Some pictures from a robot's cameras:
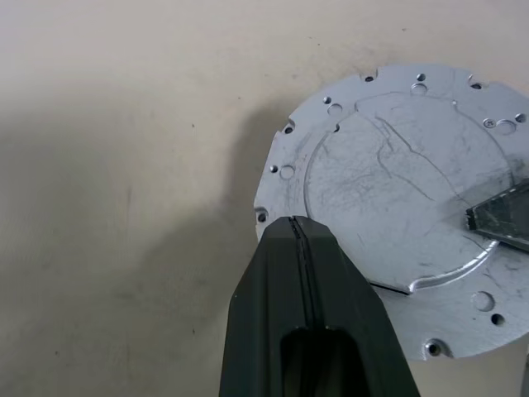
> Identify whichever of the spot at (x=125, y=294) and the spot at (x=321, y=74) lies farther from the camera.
spot at (x=321, y=74)
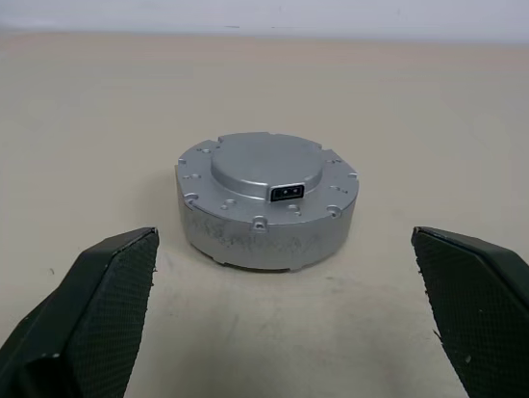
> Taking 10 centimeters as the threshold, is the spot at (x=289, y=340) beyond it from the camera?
Yes
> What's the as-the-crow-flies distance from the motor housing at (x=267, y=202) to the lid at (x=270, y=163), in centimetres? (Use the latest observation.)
2.4
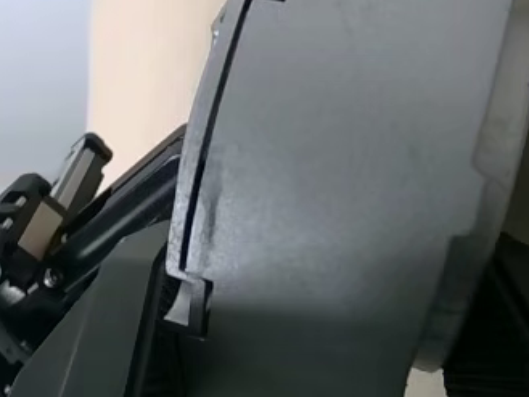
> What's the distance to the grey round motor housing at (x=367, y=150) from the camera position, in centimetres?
6.7
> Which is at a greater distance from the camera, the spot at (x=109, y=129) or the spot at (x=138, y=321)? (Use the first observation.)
spot at (x=109, y=129)
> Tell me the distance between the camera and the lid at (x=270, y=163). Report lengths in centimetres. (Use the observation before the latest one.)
18.9
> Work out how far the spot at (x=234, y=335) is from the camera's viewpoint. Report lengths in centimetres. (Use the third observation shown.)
7.5
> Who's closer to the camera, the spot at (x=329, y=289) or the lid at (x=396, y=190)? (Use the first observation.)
spot at (x=329, y=289)
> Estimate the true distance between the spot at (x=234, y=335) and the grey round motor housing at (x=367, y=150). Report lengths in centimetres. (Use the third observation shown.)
2.6
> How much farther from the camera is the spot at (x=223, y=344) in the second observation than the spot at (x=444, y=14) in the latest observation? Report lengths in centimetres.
8.2
